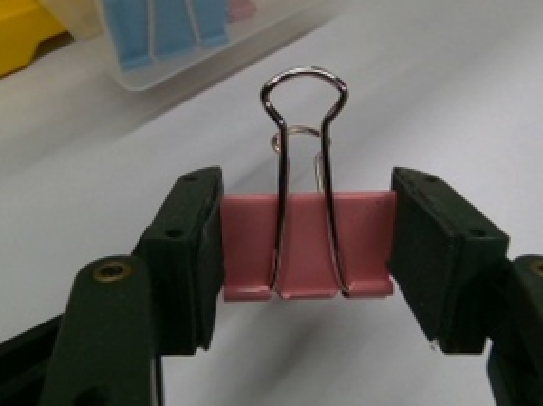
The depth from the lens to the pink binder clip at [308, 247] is 9 cm.
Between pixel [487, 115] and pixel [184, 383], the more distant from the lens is pixel [487, 115].
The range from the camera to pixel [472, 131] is 18 cm.
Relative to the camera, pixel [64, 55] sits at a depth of 19 cm.
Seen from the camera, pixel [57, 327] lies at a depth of 7 cm.
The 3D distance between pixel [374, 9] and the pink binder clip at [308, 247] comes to 18 cm.
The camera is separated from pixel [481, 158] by 17 cm.
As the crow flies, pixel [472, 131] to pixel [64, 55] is 18 cm.
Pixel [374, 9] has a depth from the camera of 22 cm.
